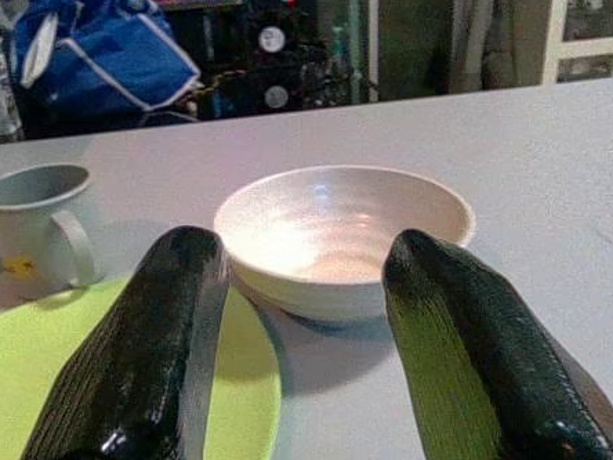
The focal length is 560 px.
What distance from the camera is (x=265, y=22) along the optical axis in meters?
1.025

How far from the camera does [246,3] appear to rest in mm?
1024

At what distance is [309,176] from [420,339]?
1.065 ft

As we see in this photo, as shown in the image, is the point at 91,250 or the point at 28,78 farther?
the point at 28,78

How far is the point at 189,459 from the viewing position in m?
0.066

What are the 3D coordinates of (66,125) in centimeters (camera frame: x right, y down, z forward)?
(-36.0, -15.8, 82.3)

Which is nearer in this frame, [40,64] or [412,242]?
[412,242]

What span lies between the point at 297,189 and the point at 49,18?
0.594m

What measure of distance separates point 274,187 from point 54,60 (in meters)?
0.548

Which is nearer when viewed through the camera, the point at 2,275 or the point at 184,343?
the point at 184,343

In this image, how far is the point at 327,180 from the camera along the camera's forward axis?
1.341 feet

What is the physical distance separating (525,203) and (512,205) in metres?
0.011

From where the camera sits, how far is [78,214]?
1.191 feet

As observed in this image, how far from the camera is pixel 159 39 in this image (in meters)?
0.845

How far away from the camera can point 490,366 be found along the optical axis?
6.6 cm

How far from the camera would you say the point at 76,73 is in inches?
31.17

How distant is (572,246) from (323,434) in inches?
9.60

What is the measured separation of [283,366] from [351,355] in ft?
0.126

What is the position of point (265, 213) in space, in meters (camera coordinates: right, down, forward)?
(-0.028, -0.011, 0.387)

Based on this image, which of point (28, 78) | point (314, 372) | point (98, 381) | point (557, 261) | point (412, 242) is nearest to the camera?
point (98, 381)

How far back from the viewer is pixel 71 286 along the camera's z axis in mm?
374

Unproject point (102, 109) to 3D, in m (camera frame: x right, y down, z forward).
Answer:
(-0.305, -0.180, 0.824)

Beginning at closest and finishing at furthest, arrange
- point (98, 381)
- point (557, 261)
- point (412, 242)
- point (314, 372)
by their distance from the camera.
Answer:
1. point (98, 381)
2. point (412, 242)
3. point (314, 372)
4. point (557, 261)
